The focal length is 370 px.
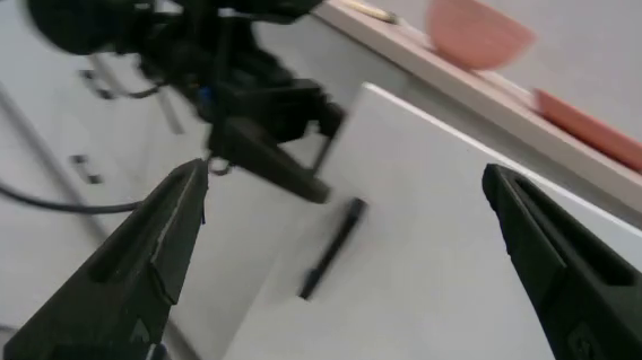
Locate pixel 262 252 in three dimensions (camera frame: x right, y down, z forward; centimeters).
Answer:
(-8.8, 10.9, 55.8)

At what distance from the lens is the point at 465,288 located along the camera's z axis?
26.4 centimetres

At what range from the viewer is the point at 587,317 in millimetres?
75

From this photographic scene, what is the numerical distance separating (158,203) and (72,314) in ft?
0.119

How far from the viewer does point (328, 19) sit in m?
0.423

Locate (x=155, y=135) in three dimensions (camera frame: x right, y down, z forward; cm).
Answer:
(-30.5, -8.1, 67.7)

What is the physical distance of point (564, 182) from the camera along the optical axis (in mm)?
316

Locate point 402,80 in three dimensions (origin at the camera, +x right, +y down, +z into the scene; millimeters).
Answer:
(85, -104, 385)

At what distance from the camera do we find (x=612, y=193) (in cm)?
29.6

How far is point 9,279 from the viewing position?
784 millimetres

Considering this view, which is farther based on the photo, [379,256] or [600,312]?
[379,256]

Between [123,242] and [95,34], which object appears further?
[95,34]

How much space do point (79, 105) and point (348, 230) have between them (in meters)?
0.832

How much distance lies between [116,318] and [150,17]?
0.893 feet

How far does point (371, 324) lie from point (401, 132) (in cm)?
15.5

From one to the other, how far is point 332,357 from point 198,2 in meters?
0.297

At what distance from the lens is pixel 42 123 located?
986mm

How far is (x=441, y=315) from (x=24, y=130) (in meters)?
1.361

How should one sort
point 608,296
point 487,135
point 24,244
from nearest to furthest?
point 608,296
point 487,135
point 24,244

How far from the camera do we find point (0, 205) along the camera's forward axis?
0.909 metres

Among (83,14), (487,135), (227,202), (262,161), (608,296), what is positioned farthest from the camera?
(227,202)

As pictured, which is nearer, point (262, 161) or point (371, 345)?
point (262, 161)

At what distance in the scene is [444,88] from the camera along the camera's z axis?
35.5 cm
